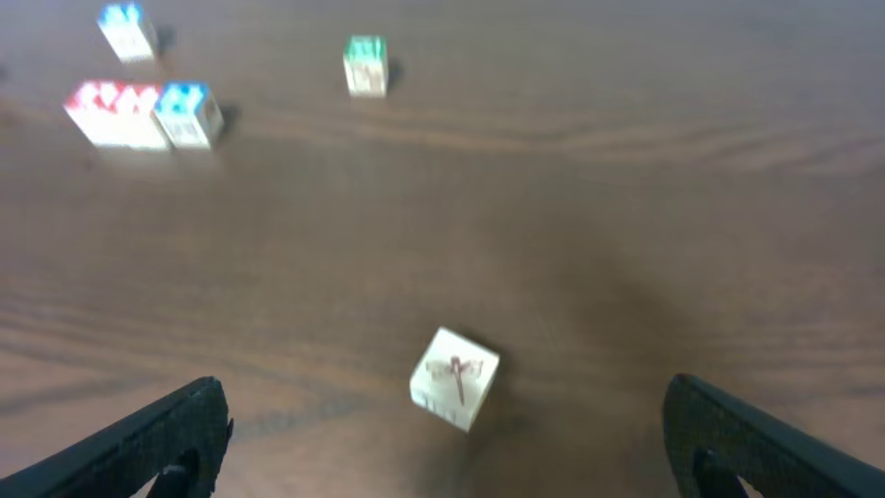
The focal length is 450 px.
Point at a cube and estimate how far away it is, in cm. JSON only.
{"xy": [452, 375], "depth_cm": 19.6}
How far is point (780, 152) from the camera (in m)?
0.322
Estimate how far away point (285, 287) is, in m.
0.254
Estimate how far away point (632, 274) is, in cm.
26.1
